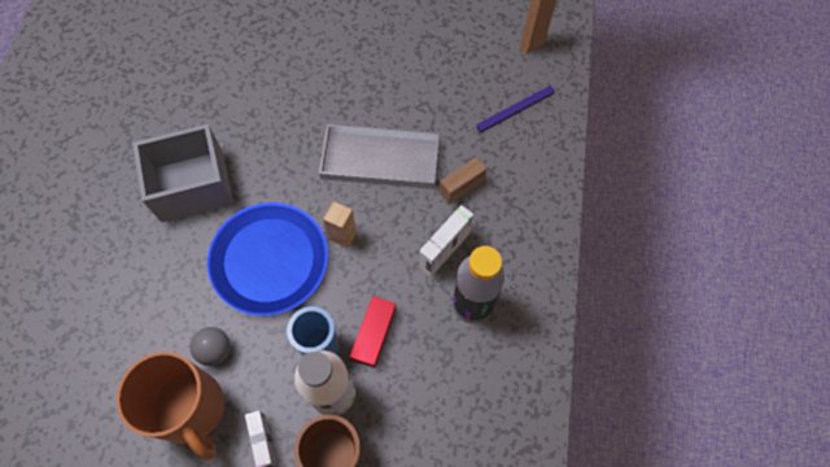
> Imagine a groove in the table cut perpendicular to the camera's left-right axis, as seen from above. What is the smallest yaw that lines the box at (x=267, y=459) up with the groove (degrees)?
18°
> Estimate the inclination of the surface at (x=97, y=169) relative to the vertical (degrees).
90°
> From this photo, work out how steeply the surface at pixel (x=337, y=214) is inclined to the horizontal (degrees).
0°
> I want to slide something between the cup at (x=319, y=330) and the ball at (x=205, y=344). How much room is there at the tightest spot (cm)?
7 cm
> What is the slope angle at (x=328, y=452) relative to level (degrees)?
0°
